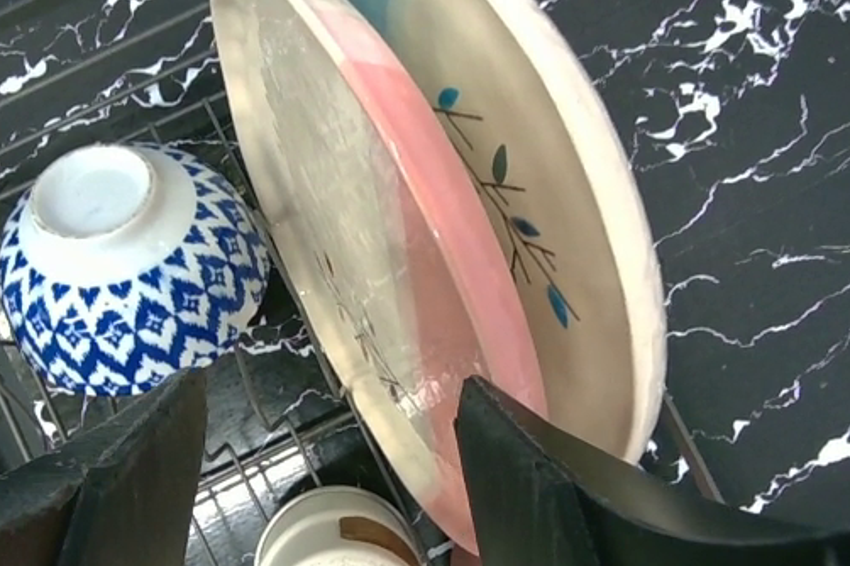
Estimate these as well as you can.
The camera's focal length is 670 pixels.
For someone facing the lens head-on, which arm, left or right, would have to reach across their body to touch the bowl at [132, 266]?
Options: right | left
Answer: left
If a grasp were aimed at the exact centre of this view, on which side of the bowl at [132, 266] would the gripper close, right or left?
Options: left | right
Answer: right
